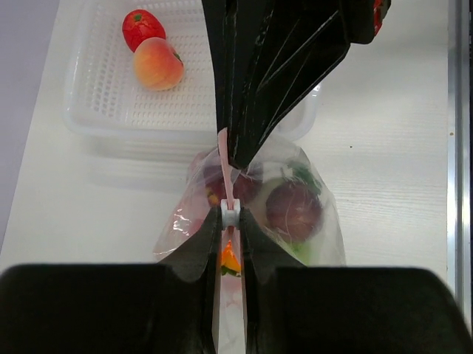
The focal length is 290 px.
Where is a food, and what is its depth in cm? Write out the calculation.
Position in the image: (158, 66)
Edge pixels: (138, 78), (175, 51)
Apparent span = √((175 − 138)² + (78 − 51)²) = 46 px
Real span ≈ 6.9 cm
Distance = focal length × real span ÷ apparent span = 290 × 6.9 ÷ 46 = 43.5 cm
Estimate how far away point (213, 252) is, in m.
0.090
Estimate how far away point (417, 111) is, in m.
0.405
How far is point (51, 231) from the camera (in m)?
0.492
